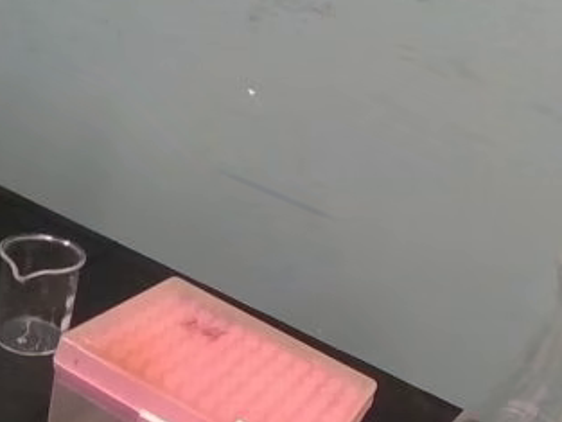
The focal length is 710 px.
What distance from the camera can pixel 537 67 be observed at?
59.1 cm

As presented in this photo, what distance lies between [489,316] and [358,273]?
136 millimetres

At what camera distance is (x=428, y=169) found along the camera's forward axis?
0.651 meters

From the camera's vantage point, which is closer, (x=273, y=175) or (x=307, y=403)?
(x=307, y=403)

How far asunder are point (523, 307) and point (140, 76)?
0.448m

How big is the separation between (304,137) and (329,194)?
0.061 m

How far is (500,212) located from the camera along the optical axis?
633mm

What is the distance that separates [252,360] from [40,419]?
0.097 meters

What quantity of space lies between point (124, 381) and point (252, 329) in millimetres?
77

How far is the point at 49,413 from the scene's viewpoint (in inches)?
11.74

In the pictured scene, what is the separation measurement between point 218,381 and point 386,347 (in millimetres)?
449

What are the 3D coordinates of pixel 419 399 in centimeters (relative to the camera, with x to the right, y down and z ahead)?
(8.2, 11.2, 40.7)

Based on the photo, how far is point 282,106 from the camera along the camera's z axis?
0.697m

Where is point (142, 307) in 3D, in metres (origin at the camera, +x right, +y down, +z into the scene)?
(-0.062, 0.044, 0.321)

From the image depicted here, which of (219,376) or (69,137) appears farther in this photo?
(69,137)

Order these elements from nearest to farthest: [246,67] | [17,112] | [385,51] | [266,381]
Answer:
[266,381] < [385,51] < [246,67] < [17,112]

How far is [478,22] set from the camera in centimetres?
60.4

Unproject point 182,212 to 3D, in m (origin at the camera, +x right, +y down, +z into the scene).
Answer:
(-0.105, 0.003, 0.778)

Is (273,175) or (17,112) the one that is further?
(17,112)

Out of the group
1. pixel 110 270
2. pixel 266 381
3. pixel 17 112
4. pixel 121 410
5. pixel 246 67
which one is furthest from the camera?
pixel 17 112

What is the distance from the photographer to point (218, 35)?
70.7 centimetres

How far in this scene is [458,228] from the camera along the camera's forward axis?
0.652 metres

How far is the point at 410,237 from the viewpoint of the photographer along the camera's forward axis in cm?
67.4
